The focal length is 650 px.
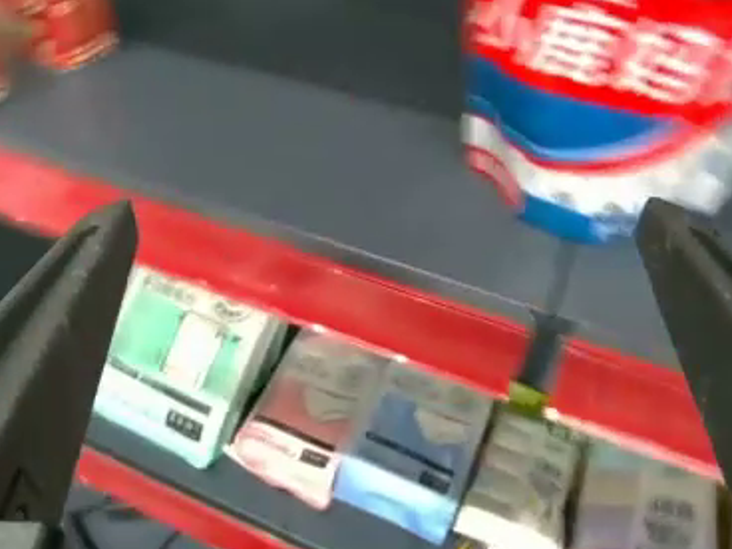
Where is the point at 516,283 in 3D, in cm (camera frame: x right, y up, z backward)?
(7.0, -0.4, -31.3)

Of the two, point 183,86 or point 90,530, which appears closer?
point 183,86

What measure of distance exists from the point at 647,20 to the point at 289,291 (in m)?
0.201

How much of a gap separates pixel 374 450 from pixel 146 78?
1.386 feet

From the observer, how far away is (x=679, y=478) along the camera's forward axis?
2.067ft

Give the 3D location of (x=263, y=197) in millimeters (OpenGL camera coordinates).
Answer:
(-56, 41, -345)

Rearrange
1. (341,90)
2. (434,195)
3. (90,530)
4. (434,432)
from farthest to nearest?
(90,530) > (434,432) > (341,90) > (434,195)

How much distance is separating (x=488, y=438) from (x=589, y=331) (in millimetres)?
433

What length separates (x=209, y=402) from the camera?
690mm

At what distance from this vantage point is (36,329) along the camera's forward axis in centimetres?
8.8

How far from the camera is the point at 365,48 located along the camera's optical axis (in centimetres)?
48.1

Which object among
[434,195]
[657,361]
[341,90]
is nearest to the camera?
[657,361]

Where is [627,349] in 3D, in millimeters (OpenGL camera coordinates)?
(111, -32, -287)

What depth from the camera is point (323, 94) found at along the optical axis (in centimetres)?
42.9

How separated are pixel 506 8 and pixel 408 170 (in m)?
0.111

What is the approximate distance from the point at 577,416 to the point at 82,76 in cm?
37.9

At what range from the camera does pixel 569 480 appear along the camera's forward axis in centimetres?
68.0

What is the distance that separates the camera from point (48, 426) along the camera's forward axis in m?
0.084

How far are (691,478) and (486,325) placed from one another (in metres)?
0.440

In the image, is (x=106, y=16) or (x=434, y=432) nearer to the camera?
(x=106, y=16)

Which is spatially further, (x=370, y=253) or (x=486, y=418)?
(x=486, y=418)

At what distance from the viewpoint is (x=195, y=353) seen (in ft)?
2.294

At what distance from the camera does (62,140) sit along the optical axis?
37.9cm
